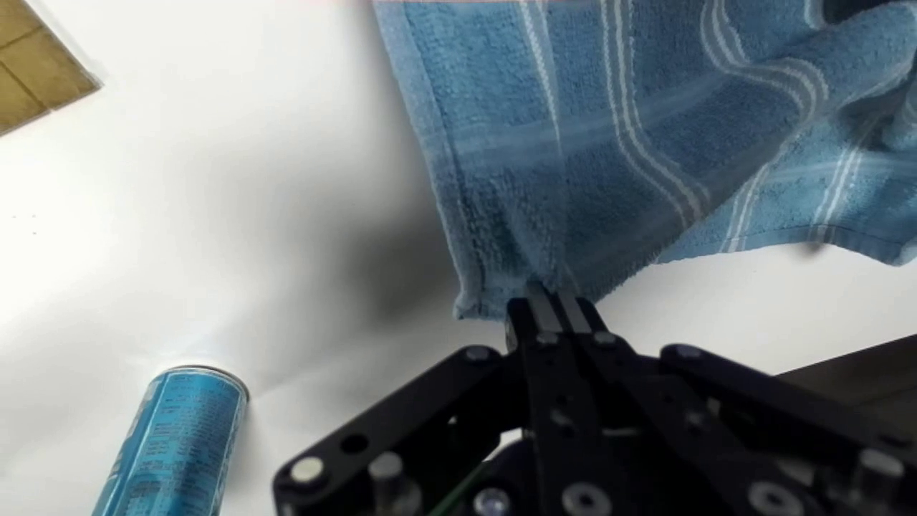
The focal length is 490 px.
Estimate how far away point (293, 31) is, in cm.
21.2
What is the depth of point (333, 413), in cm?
38.6
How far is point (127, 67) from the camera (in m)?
0.213
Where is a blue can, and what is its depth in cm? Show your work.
Position in the image: (179, 437)
Edge pixels: (127, 435), (229, 461)
Size in pixels = √((229 − 127)² + (461 − 435)²) = 105 px
Physical size ≈ 6.2 cm
Depth = focal length × physical size / size in pixels = 490 × 6.2 / 105 = 28.9 cm
